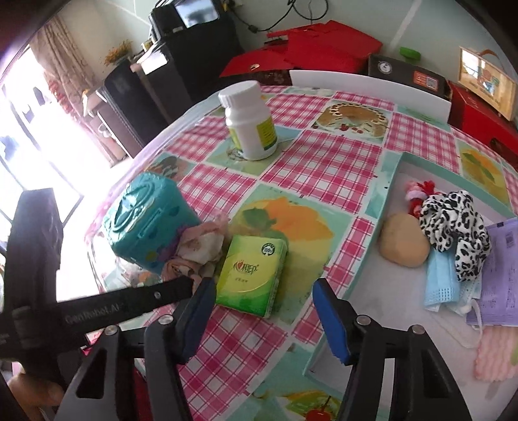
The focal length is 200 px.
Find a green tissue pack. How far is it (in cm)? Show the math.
Location: (253, 275)
Edge pixels: (222, 265), (279, 280)
Span in the image = √((279 − 222)² + (280 − 265)²) = 59 px
Real span ≈ 4.9 cm
Distance = focal length × real span / span in the image = 200 × 4.9 / 59 = 16.6 cm
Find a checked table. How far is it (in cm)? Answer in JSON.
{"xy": [323, 161], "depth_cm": 23.1}
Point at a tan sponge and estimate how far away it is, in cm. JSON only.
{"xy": [404, 245], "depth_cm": 13.0}
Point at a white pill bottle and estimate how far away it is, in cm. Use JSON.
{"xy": [251, 123], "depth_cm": 21.4}
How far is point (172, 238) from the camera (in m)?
0.160
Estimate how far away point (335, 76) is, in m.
0.346
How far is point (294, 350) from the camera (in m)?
0.133
